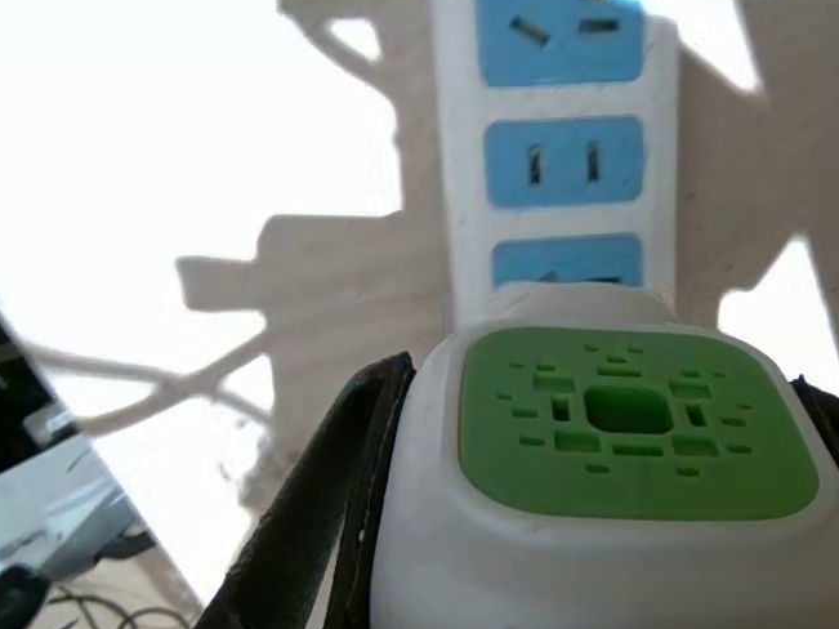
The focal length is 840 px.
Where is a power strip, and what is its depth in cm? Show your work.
Location: (556, 57)
Endpoints: (443, 145), (675, 131)
Apparent size = sqrt((675 - 443)^2 + (145 - 131)^2) = 232 px
True size: about 5.9 cm
Distance from the camera = focal length * true size / apparent size = 840 * 5.9 / 232 = 21.4 cm
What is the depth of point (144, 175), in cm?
21.0
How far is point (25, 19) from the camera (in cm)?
18.8
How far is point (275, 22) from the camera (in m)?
0.20
